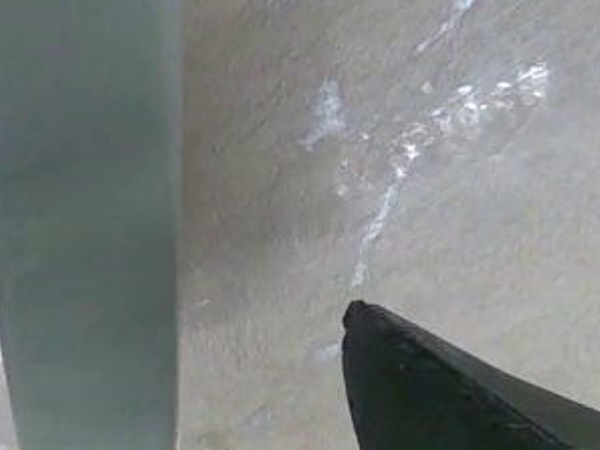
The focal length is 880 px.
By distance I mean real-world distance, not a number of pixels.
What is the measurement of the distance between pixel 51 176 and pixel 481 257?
94 millimetres

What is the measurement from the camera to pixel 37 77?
0.387 feet

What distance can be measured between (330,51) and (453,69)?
0.074ft

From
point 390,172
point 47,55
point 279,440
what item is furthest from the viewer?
point 279,440

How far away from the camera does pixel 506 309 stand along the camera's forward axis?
0.630 feet

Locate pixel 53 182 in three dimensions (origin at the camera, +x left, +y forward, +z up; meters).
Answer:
(0.036, 0.125, 0.006)

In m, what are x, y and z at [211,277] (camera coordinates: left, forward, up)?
(0.018, 0.176, -0.010)

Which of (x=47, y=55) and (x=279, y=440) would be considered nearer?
(x=47, y=55)

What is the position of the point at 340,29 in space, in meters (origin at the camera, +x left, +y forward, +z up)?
(-0.006, 0.160, 0.035)

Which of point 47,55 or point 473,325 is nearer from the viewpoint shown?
point 47,55

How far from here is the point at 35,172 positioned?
123mm

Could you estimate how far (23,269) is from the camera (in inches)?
5.11

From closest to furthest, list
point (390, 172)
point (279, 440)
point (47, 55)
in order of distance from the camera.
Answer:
point (47, 55) < point (390, 172) < point (279, 440)

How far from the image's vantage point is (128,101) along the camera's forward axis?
0.122 meters

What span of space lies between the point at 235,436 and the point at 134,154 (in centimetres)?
9.0

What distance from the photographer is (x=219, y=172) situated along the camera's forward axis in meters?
0.167

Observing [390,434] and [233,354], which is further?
[233,354]

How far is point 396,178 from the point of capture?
0.175 metres

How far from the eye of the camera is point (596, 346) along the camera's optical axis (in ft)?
0.655

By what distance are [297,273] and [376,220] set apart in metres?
0.018

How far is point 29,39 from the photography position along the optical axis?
11.5 centimetres

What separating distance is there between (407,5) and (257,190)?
42 mm

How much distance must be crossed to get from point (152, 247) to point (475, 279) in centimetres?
7.8
